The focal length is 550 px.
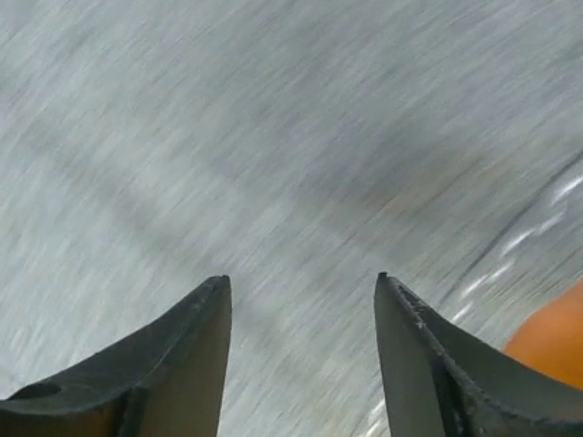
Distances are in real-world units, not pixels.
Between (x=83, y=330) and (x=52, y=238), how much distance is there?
0.154 feet

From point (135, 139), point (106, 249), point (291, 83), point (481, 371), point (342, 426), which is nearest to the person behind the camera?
point (481, 371)

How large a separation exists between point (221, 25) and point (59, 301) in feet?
0.452

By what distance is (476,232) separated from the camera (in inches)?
6.69

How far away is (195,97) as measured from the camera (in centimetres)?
16.8

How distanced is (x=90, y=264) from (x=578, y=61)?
17.8cm

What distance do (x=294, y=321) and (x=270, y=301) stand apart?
12mm

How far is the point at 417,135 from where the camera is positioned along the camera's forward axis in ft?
0.519

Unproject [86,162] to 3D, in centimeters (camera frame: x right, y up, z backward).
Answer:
(-7.0, 1.9, -18.9)

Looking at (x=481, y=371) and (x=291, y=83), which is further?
(x=291, y=83)

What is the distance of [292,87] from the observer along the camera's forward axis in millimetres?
159

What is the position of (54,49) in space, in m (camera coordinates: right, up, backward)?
(-0.073, 0.052, -0.170)

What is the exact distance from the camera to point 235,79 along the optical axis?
6.37 inches

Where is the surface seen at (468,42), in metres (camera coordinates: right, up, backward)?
(0.046, 0.046, -0.142)

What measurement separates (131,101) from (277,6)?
0.056m

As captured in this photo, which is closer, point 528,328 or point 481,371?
point 481,371

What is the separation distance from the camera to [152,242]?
20.1 centimetres

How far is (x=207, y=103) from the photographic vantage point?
0.551 ft

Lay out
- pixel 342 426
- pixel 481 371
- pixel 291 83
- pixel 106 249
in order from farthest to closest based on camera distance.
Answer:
1. pixel 342 426
2. pixel 106 249
3. pixel 291 83
4. pixel 481 371

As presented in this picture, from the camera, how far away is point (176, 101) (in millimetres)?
170

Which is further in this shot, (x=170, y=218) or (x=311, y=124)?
(x=170, y=218)

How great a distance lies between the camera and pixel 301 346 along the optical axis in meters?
0.212

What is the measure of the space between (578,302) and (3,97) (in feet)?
0.654
